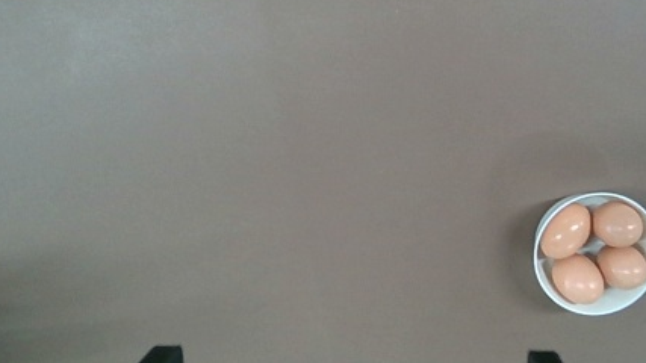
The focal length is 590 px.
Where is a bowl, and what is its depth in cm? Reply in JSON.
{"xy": [614, 298], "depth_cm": 55.6}
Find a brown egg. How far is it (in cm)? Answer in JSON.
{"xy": [565, 236], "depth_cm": 54.1}
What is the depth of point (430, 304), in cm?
59.6
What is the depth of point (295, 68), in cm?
55.7
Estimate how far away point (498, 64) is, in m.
0.557
